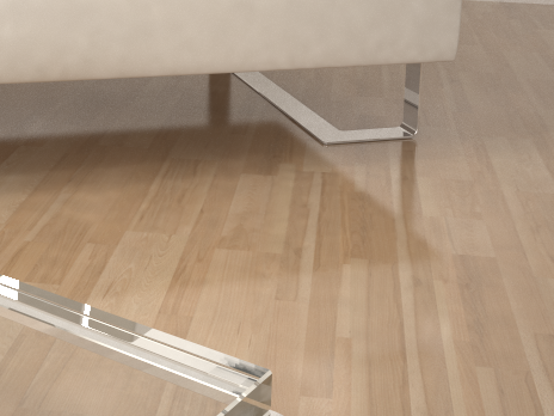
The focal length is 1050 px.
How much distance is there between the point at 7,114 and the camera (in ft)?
7.00

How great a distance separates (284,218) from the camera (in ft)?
5.54

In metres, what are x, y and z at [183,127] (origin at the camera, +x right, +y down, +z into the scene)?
(-0.19, -0.16, 2.10)

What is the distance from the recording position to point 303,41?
179 cm

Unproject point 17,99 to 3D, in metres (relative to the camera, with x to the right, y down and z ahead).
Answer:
(-0.56, -0.23, 2.23)

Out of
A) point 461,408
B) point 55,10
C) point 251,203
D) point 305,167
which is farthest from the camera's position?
point 305,167

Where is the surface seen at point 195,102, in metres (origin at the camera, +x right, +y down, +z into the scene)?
(-0.18, -0.23, 2.28)

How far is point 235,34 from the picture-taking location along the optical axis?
5.70ft

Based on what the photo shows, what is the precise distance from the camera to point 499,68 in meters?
2.68

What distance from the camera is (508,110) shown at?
2.32 m

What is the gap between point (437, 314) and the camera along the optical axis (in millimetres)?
1412

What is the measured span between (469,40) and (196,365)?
238cm

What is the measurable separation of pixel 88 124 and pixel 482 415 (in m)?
1.13

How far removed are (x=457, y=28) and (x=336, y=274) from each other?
0.61 metres

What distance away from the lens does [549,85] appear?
8.33 ft

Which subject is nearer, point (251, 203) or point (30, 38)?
point (30, 38)

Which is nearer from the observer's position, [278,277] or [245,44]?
[278,277]

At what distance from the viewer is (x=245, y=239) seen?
5.26 ft

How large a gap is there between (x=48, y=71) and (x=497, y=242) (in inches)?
29.2

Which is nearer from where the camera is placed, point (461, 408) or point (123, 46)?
point (461, 408)

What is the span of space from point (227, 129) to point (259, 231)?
20.0 inches

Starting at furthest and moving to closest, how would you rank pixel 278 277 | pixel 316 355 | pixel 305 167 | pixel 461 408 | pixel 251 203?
pixel 305 167 → pixel 251 203 → pixel 278 277 → pixel 316 355 → pixel 461 408

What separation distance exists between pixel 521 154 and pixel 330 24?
1.60 feet
